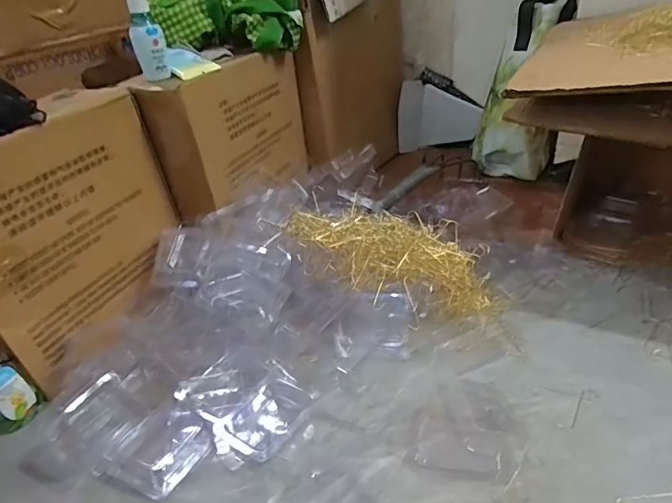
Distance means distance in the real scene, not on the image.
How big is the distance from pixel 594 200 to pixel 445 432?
575 millimetres

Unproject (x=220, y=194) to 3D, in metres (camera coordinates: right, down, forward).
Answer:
(-0.162, -0.077, 0.682)

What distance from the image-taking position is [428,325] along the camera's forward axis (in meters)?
0.56

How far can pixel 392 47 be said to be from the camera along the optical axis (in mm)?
1067

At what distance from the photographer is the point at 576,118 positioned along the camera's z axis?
1.813ft

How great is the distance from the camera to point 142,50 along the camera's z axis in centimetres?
62.1

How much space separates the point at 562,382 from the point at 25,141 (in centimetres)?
60.5

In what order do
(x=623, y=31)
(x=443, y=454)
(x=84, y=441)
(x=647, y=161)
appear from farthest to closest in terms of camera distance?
(x=647, y=161) > (x=623, y=31) > (x=84, y=441) > (x=443, y=454)

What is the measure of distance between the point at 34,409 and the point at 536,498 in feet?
1.74

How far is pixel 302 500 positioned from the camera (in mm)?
396

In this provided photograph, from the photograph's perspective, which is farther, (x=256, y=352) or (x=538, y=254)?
(x=538, y=254)

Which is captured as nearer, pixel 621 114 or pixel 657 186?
pixel 621 114

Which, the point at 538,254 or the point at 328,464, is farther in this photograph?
the point at 538,254

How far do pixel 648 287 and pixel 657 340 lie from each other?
4.01 inches

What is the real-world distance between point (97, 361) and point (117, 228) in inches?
6.66

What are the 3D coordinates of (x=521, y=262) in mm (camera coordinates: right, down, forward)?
(260, 18, 660)

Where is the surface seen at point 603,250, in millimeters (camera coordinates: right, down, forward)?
(387, 1, 683)

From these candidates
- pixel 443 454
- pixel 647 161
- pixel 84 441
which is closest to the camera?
pixel 443 454

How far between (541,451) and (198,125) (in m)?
0.54

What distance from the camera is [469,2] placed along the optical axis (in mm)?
987

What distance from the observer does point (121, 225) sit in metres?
0.62

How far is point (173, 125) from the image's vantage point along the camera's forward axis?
2.082 ft

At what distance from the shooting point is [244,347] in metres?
0.53
